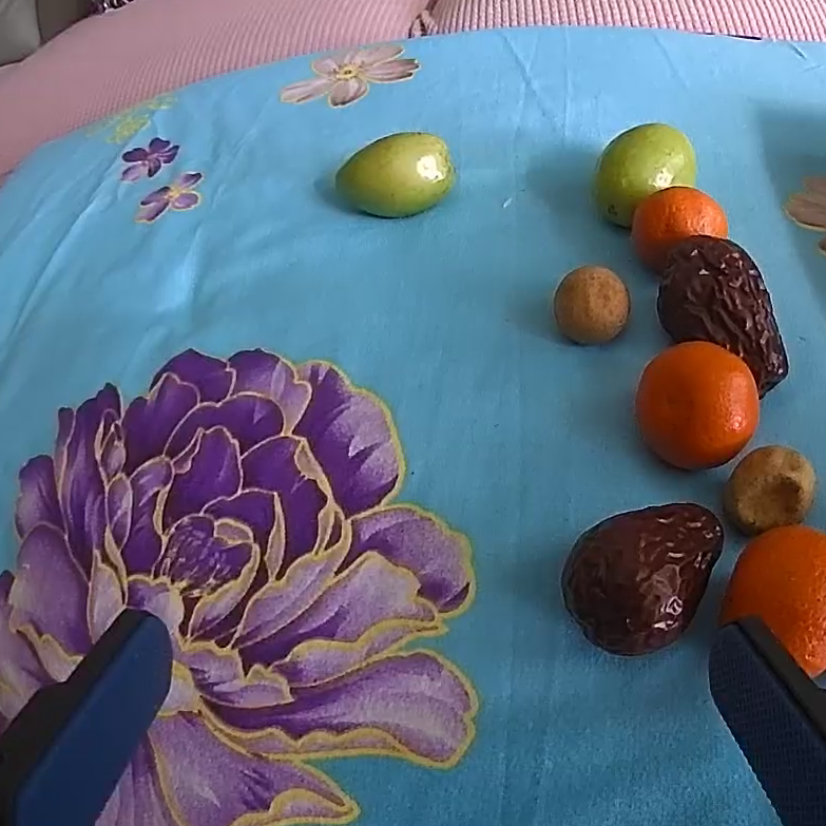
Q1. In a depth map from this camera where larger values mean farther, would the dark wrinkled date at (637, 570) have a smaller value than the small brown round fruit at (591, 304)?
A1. Yes

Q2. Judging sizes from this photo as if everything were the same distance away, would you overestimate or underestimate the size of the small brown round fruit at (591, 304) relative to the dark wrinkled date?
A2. Underestimate

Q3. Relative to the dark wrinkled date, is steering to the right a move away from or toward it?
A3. Toward

